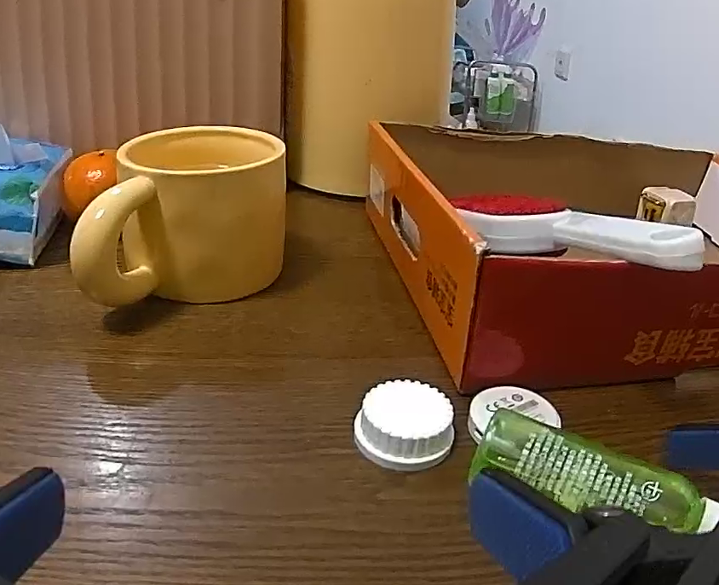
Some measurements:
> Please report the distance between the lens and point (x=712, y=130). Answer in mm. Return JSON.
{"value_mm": 1191}
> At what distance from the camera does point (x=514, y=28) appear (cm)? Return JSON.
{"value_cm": 221.5}
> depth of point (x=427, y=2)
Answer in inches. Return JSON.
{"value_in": 18.2}
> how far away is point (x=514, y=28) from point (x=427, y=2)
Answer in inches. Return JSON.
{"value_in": 78.3}
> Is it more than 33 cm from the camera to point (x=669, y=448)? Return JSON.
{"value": false}
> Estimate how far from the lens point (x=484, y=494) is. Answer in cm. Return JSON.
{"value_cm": 13.4}
